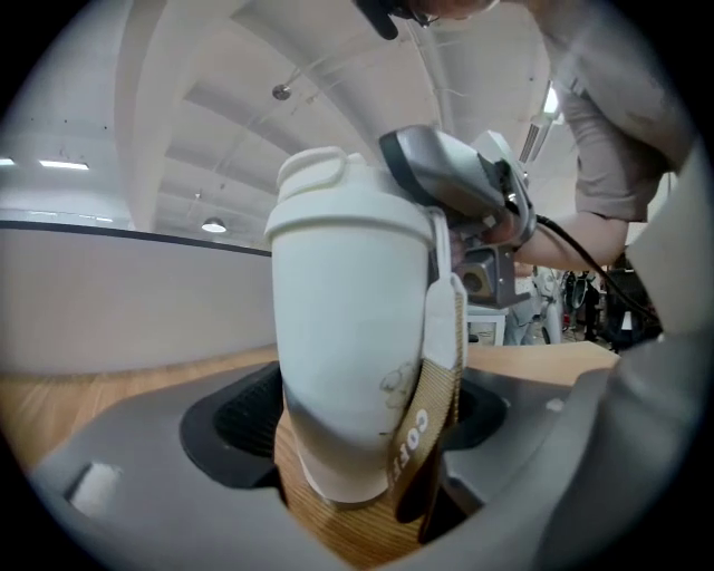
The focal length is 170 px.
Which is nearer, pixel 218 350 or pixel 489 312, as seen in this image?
pixel 218 350

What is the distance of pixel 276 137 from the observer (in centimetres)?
247.2

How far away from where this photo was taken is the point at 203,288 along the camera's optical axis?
0.29 meters

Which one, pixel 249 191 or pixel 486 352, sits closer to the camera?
pixel 486 352

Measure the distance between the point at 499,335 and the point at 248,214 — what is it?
6.88 metres

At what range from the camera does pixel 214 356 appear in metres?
0.29

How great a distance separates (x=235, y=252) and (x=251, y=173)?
4666 millimetres

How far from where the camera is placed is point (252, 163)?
121.21 inches

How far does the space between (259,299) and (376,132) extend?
3.57m

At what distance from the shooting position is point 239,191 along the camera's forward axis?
382.6 centimetres

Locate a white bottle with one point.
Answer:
(353, 358)

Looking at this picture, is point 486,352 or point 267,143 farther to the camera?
point 267,143

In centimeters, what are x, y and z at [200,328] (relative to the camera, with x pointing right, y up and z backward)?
(-32.5, -9.8, -27.8)

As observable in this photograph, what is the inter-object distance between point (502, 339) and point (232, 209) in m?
6.77

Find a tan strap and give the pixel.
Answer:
(428, 413)

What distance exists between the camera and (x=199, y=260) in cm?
28.3

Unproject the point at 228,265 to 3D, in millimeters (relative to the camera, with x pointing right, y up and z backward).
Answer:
(-292, 39, -340)

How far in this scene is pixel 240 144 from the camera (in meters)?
2.43

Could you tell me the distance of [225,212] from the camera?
4605mm
